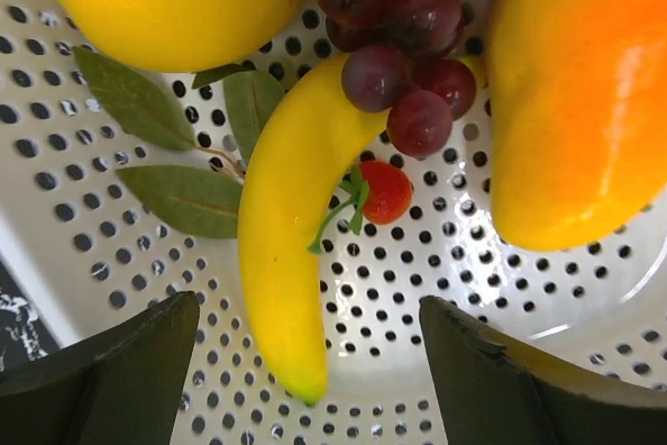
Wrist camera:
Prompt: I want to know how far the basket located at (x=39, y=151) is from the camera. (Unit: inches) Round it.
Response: 6 inches

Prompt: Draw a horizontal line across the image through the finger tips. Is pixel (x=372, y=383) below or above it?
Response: below

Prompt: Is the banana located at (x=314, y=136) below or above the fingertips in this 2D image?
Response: above

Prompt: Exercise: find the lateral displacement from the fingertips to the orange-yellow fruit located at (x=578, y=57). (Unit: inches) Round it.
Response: 3 inches right

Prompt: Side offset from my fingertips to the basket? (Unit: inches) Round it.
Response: 4 inches left

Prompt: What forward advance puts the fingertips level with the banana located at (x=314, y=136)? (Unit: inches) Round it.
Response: 2 inches

